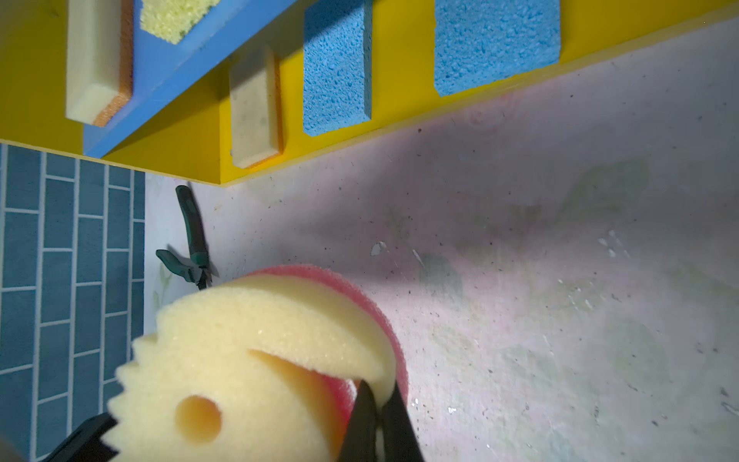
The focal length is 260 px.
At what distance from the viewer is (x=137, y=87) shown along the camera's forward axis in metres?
0.184

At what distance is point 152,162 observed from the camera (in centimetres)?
30.6

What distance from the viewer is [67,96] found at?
0.645 ft

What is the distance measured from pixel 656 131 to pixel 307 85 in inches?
10.65

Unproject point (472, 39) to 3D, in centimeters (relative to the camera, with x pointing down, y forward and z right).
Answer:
(-13.1, 17.9, 6.6)

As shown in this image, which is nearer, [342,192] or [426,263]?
[426,263]

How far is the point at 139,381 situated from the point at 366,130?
0.221 metres

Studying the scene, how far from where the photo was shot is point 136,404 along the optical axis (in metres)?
0.088

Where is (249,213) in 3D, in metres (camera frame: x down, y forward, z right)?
(-0.035, 0.354, -0.173)

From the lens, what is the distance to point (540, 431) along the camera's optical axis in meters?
0.176

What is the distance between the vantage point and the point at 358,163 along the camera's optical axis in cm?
25.9

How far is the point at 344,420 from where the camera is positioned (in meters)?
0.078

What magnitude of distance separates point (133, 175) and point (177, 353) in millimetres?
717

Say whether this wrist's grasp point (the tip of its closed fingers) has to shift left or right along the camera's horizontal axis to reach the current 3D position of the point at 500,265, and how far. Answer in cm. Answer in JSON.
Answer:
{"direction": "right", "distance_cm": 9.2}

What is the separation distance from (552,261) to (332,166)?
212 mm

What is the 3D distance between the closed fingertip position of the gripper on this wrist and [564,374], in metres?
0.149

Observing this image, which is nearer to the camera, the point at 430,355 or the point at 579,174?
the point at 579,174

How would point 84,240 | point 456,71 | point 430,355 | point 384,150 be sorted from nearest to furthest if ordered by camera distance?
point 456,71
point 430,355
point 384,150
point 84,240

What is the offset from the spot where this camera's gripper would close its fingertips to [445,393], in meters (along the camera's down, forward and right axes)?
(0.064, 0.116, 0.057)

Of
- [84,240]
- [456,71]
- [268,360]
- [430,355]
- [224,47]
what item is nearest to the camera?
[268,360]

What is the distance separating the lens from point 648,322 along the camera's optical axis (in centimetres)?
15.0

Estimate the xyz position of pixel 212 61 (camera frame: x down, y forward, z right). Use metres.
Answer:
(-0.098, 0.151, -0.095)

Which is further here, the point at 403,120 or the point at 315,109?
the point at 315,109

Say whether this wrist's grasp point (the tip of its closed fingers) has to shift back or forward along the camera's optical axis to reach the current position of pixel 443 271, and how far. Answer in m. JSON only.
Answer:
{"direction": "forward", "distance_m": 0.119}

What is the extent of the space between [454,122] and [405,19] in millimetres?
95

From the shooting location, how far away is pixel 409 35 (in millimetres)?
218

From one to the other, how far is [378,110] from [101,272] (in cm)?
66.4
